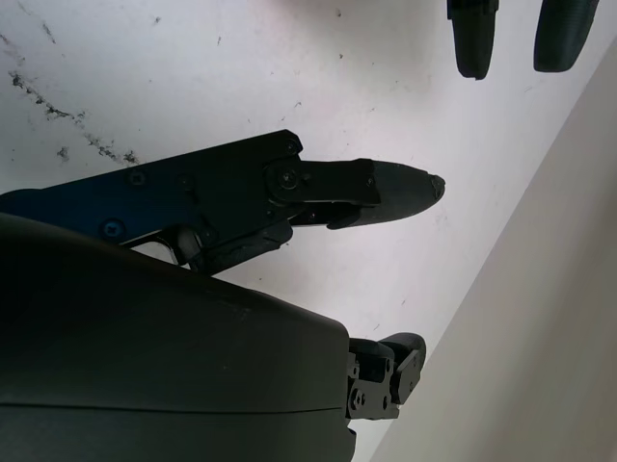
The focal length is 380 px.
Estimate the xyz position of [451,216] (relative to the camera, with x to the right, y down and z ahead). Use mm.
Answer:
(173, -21, 484)

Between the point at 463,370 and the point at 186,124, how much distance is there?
58.1 cm

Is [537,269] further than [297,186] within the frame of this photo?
Yes

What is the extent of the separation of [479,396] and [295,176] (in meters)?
0.634

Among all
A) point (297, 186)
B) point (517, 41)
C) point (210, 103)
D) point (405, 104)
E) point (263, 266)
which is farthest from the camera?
point (517, 41)

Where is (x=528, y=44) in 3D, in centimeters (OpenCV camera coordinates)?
(26.8, -23.7, 47.4)

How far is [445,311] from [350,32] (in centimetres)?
46.0

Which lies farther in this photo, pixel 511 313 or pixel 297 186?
pixel 511 313

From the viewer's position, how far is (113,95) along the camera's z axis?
0.169 m

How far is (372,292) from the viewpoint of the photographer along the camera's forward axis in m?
0.405

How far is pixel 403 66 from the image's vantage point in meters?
0.311

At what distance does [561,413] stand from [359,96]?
23.39 inches

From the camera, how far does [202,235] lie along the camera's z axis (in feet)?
0.267

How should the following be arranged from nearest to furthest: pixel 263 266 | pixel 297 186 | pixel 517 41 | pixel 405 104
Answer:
pixel 297 186 < pixel 263 266 < pixel 405 104 < pixel 517 41

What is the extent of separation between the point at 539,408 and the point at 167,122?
666 millimetres

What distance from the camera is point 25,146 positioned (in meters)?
0.153

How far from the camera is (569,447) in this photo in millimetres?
566

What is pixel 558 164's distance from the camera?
2.232 feet

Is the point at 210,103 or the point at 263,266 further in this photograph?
the point at 263,266

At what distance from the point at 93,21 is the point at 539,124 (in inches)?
25.50

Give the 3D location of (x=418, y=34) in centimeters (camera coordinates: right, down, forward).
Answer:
(8.4, -16.4, 31.1)

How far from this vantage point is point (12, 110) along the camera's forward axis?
0.479ft

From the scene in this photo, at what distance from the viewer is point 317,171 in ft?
0.308
